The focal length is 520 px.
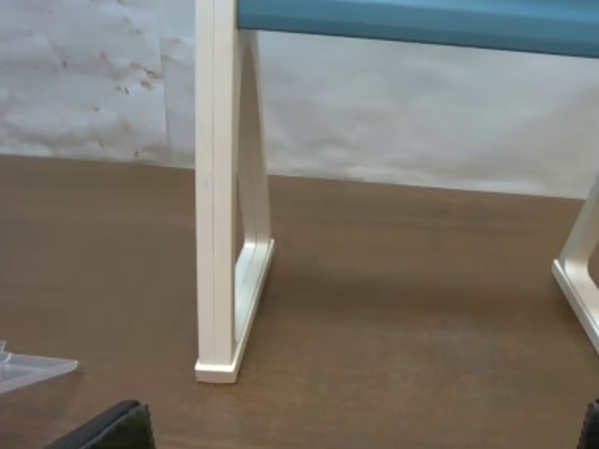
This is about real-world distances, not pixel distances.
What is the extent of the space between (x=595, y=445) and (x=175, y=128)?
60.4cm

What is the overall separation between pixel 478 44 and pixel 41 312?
35.5 centimetres

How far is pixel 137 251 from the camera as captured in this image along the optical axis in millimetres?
483

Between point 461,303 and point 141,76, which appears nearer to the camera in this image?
point 461,303

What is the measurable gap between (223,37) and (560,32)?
7.15 inches

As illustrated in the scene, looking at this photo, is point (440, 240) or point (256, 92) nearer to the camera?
point (256, 92)

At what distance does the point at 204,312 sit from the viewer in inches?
13.08

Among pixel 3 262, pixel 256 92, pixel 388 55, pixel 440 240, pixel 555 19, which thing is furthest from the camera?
pixel 388 55

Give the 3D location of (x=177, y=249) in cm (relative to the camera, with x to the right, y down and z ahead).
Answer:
(-10.9, 2.4, 48.7)

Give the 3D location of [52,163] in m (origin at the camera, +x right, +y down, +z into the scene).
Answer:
(-0.288, -0.072, 0.655)

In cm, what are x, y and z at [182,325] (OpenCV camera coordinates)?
(-8.5, 7.5, 39.2)

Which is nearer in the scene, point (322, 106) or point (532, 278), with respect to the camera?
point (532, 278)

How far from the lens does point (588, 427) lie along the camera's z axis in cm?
8.6

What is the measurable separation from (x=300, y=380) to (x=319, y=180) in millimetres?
331

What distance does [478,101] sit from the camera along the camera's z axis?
1.891ft

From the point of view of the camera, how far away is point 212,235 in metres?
0.318

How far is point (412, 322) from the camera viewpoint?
395mm

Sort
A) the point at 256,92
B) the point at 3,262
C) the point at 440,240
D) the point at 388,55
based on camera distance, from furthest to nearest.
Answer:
the point at 388,55 > the point at 440,240 > the point at 3,262 > the point at 256,92

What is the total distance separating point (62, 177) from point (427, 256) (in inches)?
16.47

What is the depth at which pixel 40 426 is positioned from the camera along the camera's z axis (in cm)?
31.3

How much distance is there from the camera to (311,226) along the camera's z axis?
531 mm

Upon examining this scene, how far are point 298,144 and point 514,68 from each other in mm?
260

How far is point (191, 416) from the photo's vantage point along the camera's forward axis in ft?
1.040
